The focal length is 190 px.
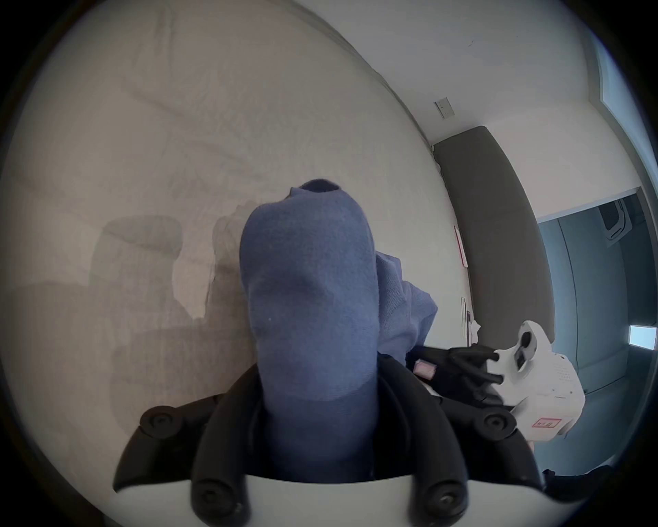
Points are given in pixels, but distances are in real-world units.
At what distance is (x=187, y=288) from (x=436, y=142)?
5.773 feet

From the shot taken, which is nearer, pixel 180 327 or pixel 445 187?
pixel 180 327

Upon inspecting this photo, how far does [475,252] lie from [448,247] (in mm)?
572

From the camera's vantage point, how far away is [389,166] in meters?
0.30

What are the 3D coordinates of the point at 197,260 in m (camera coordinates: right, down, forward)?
(-0.064, -0.002, 0.081)

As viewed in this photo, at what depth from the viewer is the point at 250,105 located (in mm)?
118

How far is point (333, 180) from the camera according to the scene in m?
0.17

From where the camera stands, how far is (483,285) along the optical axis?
84.5 cm

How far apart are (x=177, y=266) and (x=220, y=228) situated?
3.1 centimetres

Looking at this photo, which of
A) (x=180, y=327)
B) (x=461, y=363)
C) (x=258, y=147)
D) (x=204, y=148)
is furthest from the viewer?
(x=461, y=363)

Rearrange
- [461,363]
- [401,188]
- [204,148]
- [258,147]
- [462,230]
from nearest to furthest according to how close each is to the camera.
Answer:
1. [204,148]
2. [258,147]
3. [461,363]
4. [401,188]
5. [462,230]

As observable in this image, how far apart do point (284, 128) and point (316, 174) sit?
5.2 centimetres

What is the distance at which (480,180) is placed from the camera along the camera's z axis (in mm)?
922

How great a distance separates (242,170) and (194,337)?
0.10 m

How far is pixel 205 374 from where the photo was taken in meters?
0.07

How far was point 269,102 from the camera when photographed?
0.13 m

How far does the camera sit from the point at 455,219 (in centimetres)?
98.8

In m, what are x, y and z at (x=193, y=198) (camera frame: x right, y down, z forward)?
(-0.071, -0.035, 0.083)

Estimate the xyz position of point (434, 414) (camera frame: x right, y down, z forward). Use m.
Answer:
(0.035, 0.050, 0.046)

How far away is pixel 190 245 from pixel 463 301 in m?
0.83

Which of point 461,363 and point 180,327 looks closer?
point 180,327

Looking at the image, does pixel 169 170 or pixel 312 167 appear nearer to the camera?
pixel 169 170

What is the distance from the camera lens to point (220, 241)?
91 millimetres
